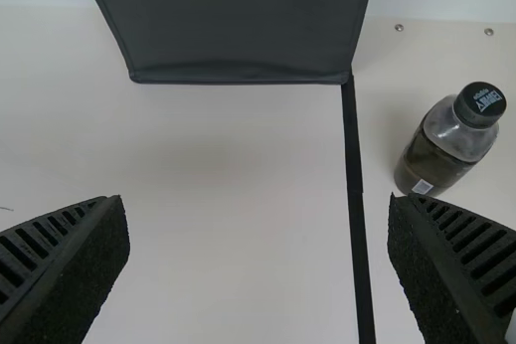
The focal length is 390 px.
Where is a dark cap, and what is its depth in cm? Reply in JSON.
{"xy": [480, 103], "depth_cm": 33.0}
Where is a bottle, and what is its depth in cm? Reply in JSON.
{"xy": [458, 130], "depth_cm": 34.9}
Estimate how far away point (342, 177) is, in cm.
47.8
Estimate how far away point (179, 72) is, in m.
0.51
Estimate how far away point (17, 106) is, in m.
0.50
